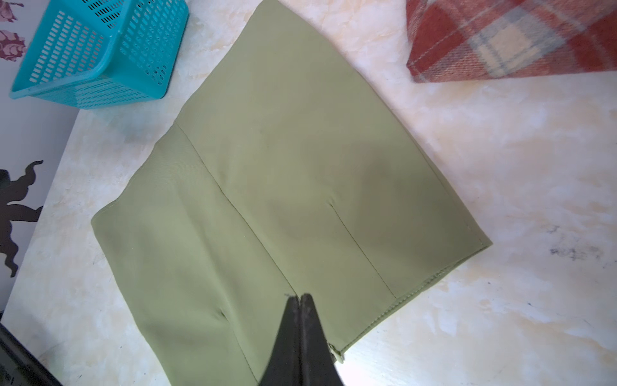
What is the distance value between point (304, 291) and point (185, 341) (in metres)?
0.17

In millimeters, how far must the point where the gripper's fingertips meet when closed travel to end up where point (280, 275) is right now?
148

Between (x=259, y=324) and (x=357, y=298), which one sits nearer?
(x=357, y=298)

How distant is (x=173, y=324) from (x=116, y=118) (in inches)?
16.00

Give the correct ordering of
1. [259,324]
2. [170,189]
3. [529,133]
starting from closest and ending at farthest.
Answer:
[529,133] → [259,324] → [170,189]

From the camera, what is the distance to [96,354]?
0.32m

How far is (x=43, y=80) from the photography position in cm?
45.7

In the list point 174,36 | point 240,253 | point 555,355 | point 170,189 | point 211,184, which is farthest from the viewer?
point 174,36

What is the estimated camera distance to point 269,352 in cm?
22.1

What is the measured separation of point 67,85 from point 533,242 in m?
0.59

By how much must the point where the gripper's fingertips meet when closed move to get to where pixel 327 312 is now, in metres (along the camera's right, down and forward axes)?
(0.028, 0.066, 0.114)

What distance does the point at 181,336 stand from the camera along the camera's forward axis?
266 mm

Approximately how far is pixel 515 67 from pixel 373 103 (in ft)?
0.37

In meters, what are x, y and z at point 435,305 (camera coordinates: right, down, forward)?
(0.112, 0.094, 0.178)

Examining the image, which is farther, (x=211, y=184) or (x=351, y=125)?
(x=211, y=184)

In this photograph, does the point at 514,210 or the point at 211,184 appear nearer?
the point at 514,210

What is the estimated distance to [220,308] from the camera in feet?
0.83

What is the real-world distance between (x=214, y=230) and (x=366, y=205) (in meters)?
0.20

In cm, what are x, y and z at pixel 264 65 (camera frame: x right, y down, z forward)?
(-5.1, -16.3, 31.9)

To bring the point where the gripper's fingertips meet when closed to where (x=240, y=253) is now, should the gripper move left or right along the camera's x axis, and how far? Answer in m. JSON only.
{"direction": "left", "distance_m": 0.070}

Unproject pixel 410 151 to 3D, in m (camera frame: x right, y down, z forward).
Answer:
(0.110, -0.030, 0.213)

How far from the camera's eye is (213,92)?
1.148 ft

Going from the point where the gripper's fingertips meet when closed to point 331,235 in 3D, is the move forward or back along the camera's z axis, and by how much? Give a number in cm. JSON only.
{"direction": "forward", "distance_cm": 13.0}

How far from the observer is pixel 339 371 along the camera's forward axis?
0.635ft

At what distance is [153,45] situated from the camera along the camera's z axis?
1.187 feet

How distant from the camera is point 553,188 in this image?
167 millimetres

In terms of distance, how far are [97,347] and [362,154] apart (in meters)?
0.45
